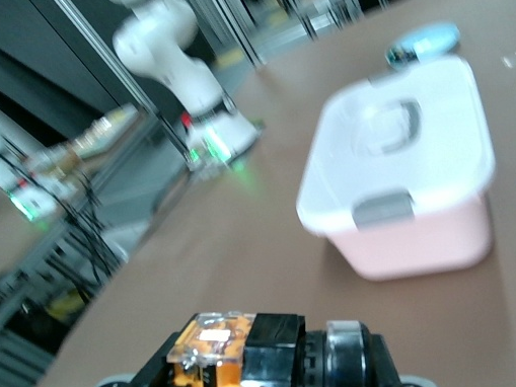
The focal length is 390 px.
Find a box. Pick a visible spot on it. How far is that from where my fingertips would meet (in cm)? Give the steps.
Where the fingertips would meet: pixel (279, 351), depth ≈ 16.4 cm
Box: pixel (398, 173), depth ≈ 48.9 cm
Ahead = object depth − fingertip depth = 48.9 − 16.4 = 32.5 cm
Right of the fingertips ≈ 12.7 cm
Down from the fingertips ≈ -10.3 cm
Straight-line distance = √(ahead² + right² + down²) = √(32.5² + 12.7² + (-10.3)²) = 36.4 cm
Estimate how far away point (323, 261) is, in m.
0.624
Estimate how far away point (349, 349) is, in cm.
12.5
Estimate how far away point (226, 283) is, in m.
0.699
